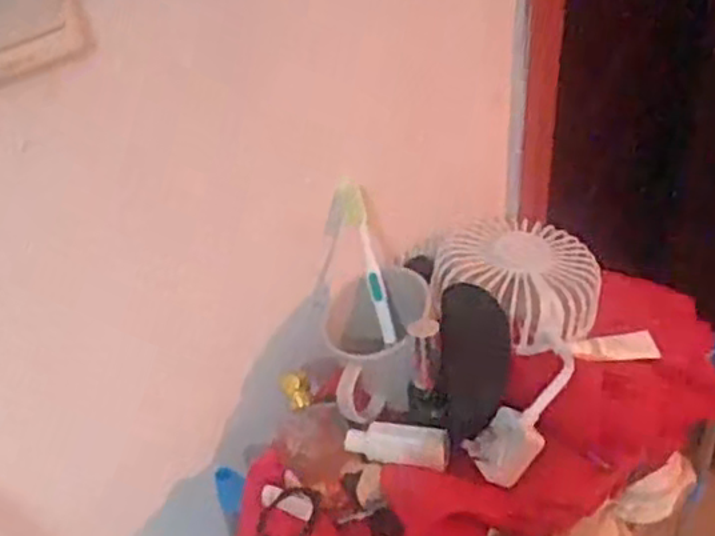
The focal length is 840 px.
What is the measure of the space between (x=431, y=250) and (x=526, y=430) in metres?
0.250

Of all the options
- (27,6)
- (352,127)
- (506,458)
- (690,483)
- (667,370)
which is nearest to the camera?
(27,6)

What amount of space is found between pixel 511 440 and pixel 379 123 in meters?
0.421

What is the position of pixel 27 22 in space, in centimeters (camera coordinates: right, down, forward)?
(-17.2, -12.8, 43.7)

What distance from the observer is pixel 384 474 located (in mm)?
623

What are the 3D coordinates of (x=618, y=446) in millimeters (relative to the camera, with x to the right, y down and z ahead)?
(190, 130, 610)

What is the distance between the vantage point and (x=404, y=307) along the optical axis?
68.3 cm

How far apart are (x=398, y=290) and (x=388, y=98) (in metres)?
0.270

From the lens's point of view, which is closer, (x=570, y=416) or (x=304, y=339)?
(x=570, y=416)

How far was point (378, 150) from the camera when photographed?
96.4 cm

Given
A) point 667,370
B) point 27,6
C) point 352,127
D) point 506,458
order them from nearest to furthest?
point 27,6 → point 506,458 → point 667,370 → point 352,127

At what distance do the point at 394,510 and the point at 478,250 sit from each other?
236 millimetres

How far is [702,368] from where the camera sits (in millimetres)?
704

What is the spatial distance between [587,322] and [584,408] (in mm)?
109

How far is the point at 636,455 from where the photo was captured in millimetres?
611

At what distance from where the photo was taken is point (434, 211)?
98.9 cm

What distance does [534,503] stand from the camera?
0.596m

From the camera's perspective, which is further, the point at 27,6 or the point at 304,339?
the point at 304,339

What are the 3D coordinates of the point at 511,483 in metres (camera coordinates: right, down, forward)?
(0.110, 0.154, 0.601)

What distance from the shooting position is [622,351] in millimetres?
688

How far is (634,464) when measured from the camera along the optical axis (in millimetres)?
608

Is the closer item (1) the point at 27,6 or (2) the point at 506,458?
(1) the point at 27,6

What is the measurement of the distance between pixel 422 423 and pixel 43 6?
1.266ft
